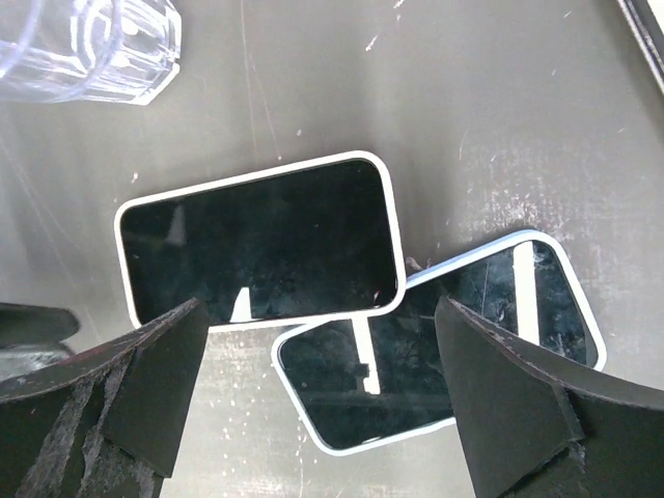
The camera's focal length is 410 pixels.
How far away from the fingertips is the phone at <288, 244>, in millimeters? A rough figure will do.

~56 mm

